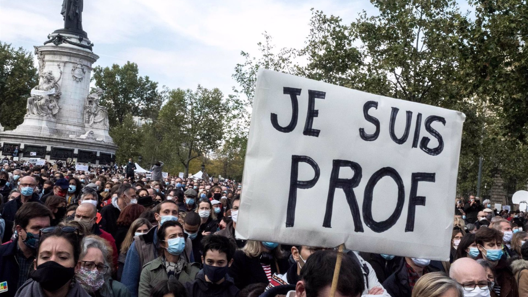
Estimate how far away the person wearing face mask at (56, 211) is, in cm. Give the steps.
Endpoints: (55, 195), (55, 225)
Real span ≈ 37.9 cm
Span in the image = 225 − 195 = 30 px
Focal length ≈ 590 px
Distance from the camera = focal length × real span ÷ span in the image = 590 × 37.9 ÷ 30 = 745.4 cm
